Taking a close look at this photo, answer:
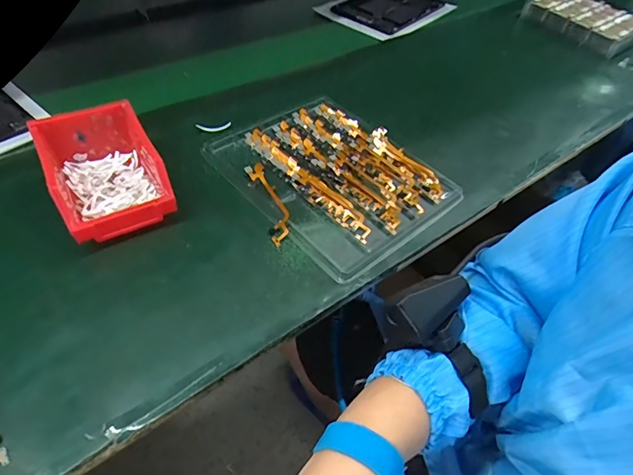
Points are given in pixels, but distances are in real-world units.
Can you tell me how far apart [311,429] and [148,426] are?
792mm

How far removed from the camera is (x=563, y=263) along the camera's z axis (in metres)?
0.293

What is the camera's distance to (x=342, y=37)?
952mm

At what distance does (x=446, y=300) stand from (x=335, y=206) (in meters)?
0.231

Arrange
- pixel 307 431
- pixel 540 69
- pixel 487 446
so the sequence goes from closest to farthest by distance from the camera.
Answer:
pixel 487 446 < pixel 540 69 < pixel 307 431

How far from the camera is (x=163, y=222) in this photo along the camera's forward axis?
0.477m

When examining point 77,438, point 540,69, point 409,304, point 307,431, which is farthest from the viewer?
point 307,431

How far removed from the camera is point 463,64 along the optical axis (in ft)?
2.907

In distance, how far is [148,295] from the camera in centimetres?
41.1

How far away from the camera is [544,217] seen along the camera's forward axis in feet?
1.079

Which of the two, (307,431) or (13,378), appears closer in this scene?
(13,378)

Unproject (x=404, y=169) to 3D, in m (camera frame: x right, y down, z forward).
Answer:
(0.117, -0.091, 0.560)

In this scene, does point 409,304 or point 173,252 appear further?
point 173,252

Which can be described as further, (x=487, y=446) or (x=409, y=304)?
(x=487, y=446)

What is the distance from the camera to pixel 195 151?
56.0cm

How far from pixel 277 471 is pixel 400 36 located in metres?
1.013

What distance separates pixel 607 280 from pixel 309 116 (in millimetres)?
475

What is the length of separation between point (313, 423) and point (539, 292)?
894 mm

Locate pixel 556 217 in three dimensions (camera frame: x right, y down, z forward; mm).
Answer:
(182, -15, 316)

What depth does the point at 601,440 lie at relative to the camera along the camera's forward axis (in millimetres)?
200

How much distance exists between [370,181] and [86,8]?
1773 mm

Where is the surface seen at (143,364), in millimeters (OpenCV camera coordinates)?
(-151, 111, 366)

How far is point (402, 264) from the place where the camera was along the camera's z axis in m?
0.472
